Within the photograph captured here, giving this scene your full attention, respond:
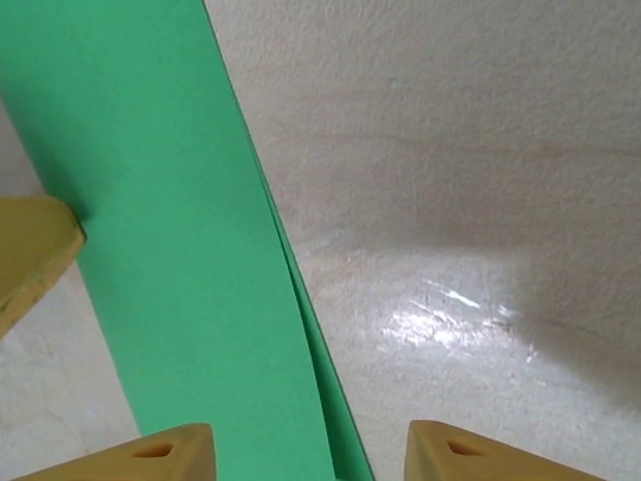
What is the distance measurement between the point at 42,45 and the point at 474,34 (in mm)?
129

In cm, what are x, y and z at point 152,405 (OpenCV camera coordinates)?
(-6.1, 5.9, 19.5)

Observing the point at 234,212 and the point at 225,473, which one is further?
the point at 225,473

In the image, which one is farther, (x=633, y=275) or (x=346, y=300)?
(x=346, y=300)

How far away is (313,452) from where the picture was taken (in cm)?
15.1

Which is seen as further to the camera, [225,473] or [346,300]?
[225,473]

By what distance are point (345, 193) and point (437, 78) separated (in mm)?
31

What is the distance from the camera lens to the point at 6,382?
277 millimetres

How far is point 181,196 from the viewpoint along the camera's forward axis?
14.6 centimetres

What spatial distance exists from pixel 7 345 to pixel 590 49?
0.886 ft

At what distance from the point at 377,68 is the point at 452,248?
3.7 cm

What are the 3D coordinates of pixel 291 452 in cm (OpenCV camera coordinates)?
(-0.9, 6.2, 15.7)

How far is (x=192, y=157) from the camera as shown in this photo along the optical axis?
138mm

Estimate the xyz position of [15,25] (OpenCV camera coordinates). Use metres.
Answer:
(-0.092, -0.065, 0.162)

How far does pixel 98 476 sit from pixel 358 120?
0.248 ft

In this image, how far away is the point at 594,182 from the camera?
0.288 feet

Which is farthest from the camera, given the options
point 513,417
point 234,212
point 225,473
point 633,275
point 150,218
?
point 225,473

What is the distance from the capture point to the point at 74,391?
9.07 inches

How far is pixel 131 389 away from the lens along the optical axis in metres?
0.200

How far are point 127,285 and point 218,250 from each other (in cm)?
5.0

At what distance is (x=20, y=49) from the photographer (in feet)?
0.543

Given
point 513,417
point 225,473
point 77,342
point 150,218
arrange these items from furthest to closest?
point 77,342 > point 225,473 > point 150,218 > point 513,417

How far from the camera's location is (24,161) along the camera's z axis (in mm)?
188
